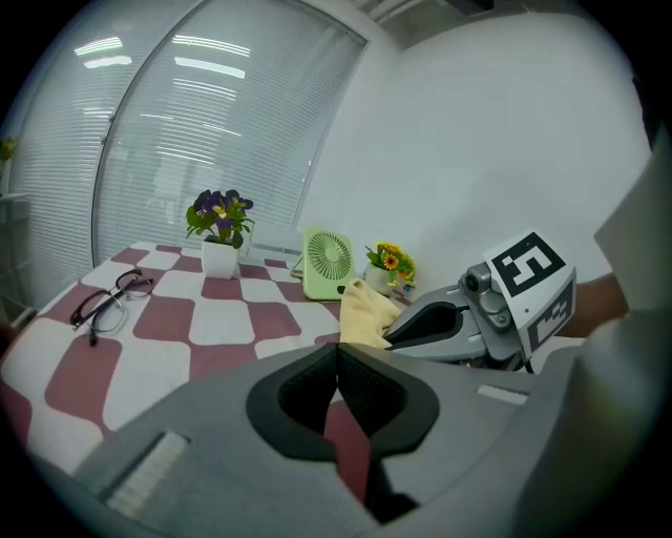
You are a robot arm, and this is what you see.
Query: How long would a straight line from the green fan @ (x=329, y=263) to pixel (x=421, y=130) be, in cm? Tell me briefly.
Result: Looks like 78.1 centimeters.
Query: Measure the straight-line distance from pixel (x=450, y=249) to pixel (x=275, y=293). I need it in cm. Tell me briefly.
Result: They're about 52.4 centimeters apart.
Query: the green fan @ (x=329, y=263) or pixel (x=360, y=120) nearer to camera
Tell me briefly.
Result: The nearer one is the green fan @ (x=329, y=263).
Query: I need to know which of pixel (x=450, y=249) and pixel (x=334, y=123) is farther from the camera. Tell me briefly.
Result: Farther: pixel (x=334, y=123)
